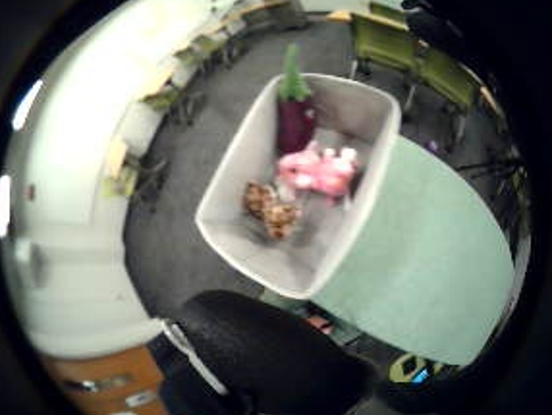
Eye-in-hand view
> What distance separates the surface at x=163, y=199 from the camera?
Around 1.55 meters.
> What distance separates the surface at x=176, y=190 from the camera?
Around 1.50 meters.
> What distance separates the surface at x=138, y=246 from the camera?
Around 1.58 meters.
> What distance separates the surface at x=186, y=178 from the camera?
Around 1.49 meters.
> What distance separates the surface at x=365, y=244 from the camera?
Around 0.32 meters.
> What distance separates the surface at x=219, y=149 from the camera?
Around 1.43 meters.
